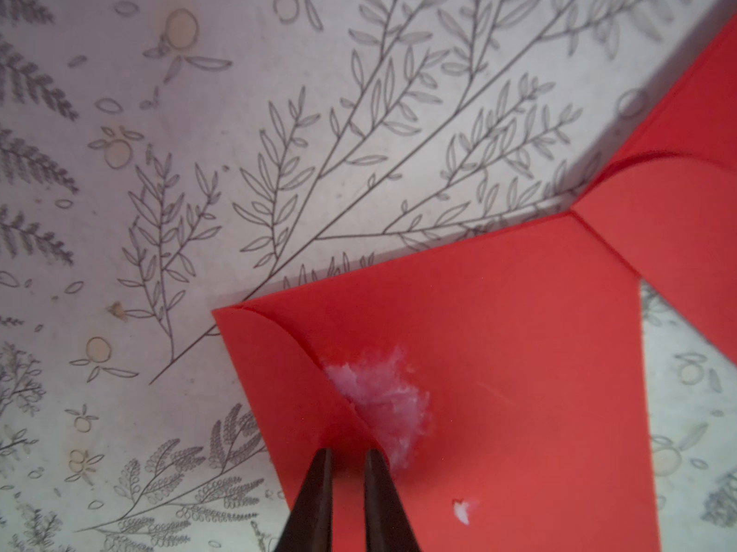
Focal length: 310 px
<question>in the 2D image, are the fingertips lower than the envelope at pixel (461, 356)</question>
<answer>Yep.</answer>
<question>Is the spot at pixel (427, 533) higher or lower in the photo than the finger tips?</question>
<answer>Lower.</answer>
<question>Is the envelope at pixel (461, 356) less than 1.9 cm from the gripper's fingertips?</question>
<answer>Nope.</answer>
